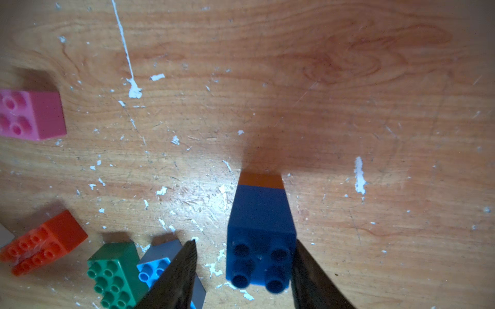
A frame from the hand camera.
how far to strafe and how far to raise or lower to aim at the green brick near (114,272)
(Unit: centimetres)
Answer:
left: 10.9; down: 6.4
